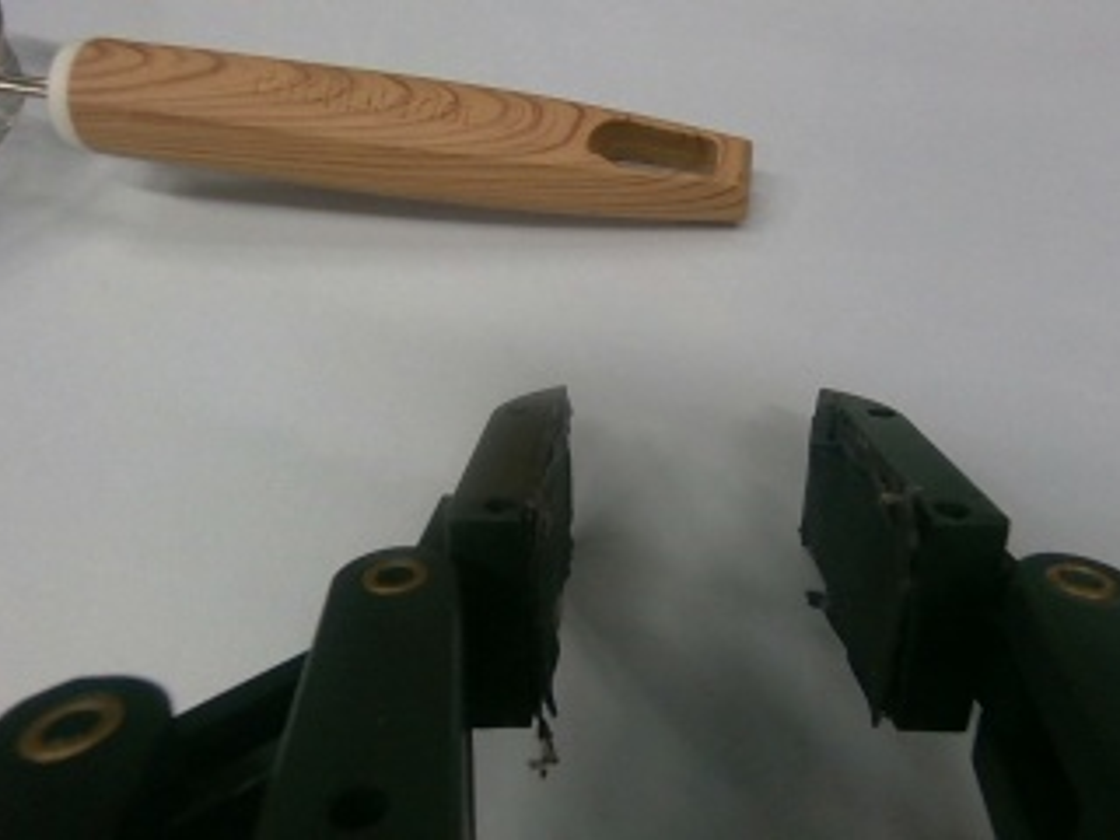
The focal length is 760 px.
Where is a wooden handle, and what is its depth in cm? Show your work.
Position in the image: (288, 120)
Edge pixels: (53, 91), (747, 180)
Apparent size = sqrt((747 - 53)^2 + (180 - 91)^2) = 700 px
Real size: about 12.1 cm
Distance = focal length * real size / apparent size = 760 * 12.1 / 700 = 13.1 cm
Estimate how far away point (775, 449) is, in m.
0.121
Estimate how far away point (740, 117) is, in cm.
16.0
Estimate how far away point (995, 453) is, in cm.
12.0
